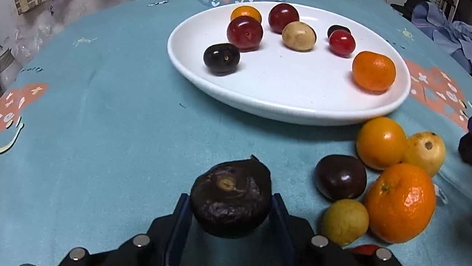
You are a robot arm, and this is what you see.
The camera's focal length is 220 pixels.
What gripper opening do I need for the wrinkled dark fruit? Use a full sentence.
From the image, the width of the wrinkled dark fruit is estimated at 1.7 inches.
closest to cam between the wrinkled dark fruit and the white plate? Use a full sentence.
Of the white plate and the wrinkled dark fruit, the one nearer the lens is the wrinkled dark fruit.
